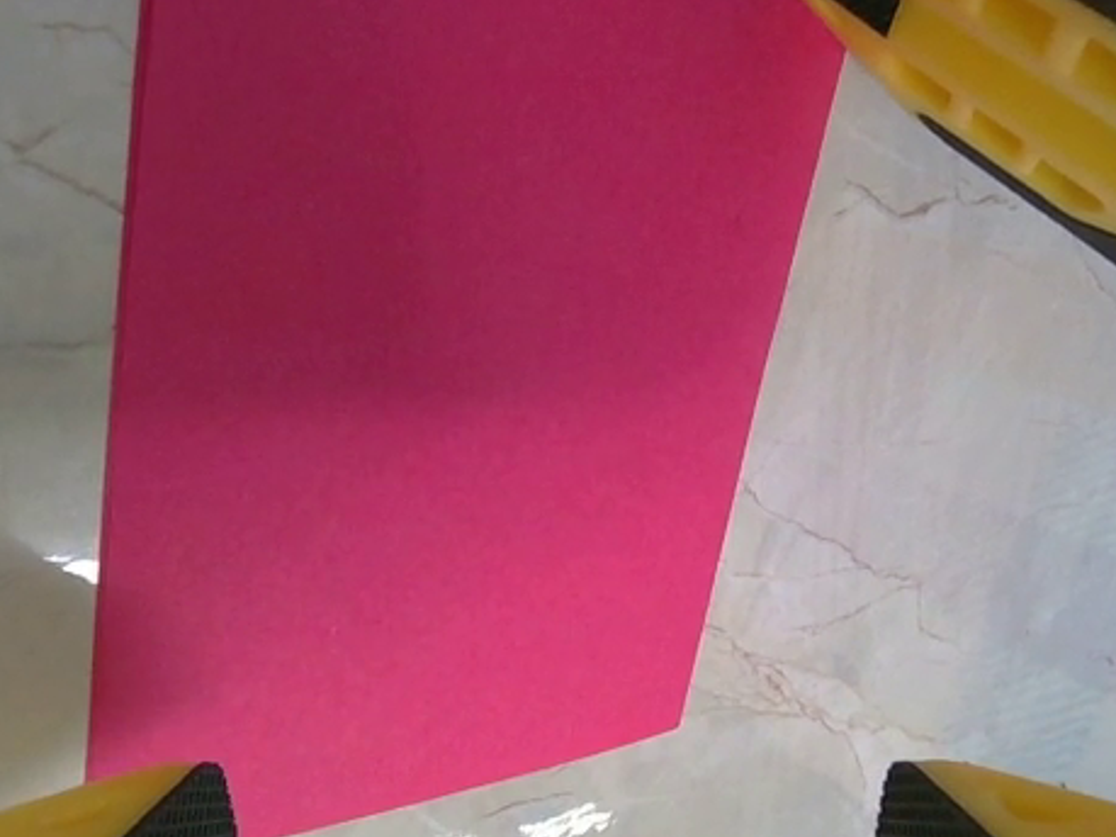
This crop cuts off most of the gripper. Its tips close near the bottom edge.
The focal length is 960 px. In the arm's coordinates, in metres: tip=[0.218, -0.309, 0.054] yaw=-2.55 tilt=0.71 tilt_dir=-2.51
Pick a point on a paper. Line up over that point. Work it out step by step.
Paper: at (480, 122)
Where the gripper would land: (358, 641)
Offset right in the image ~ 0.019 m
Offset up in the image ~ 0.059 m
Image right, in the arm's axes = (cos(yaw), sin(yaw)) = (cos(-2.55), sin(-2.55)) = (-0.830, -0.558)
Image up, in the arm's axes = (-sin(yaw), cos(yaw)) = (0.558, -0.830)
Move = offset right * image right + offset up * image up = 0.019 * (-0.830, -0.558) + 0.059 * (0.558, -0.830) = (0.017, -0.060) m
New position = tip + move = (0.218, -0.309) + (0.017, -0.060) = (0.235, -0.369) m
Distance to move = sqrt(0.017**2 + (-0.060)**2) = 0.062 m
Lined up already (within 0.02 m)? 0.062 >= 0.02, so no
